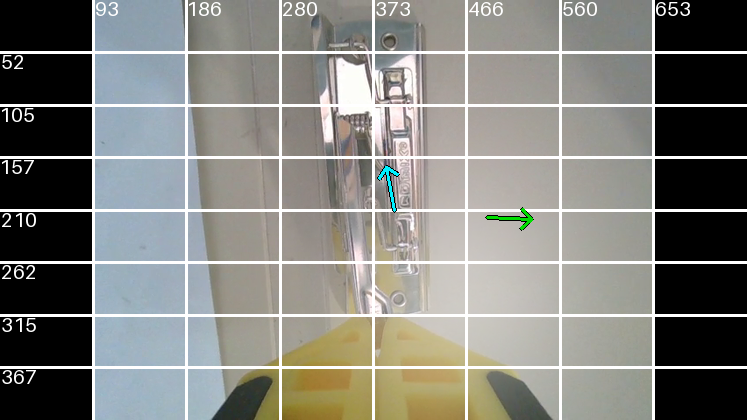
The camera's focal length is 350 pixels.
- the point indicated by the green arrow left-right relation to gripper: Right
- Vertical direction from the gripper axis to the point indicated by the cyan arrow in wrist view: Up
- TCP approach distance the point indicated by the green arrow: 41mm
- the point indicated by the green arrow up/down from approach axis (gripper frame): 15mm up
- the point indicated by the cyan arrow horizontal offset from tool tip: 2mm right
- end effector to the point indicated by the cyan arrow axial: 34mm
